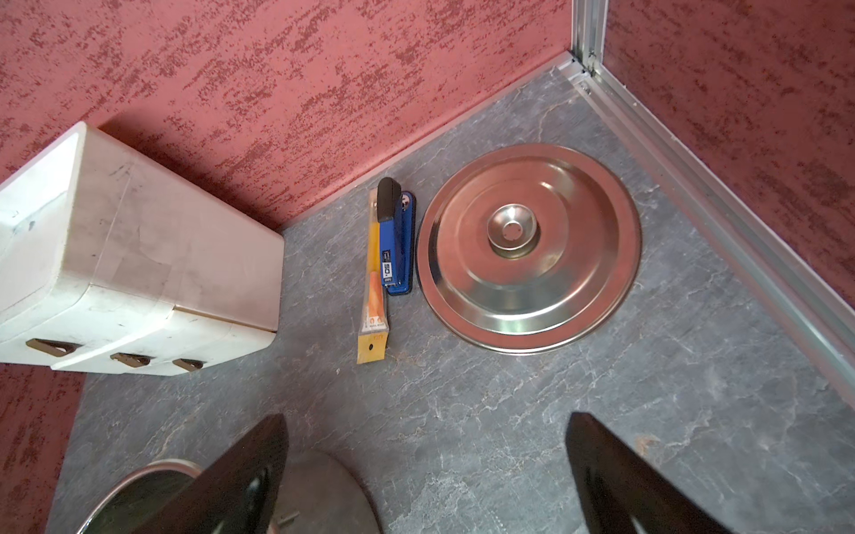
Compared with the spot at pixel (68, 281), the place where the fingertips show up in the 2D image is lower.
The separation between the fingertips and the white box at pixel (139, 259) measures 0.401 m.
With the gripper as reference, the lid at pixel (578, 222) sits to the right.
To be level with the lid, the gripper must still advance 0.261 m.
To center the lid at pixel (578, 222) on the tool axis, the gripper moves 0.174 m right and 0.027 m down.
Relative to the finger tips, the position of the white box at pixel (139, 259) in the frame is higher.
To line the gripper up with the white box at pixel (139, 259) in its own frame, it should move 0.319 m left and 0.060 m down.
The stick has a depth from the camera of 0.422 m.
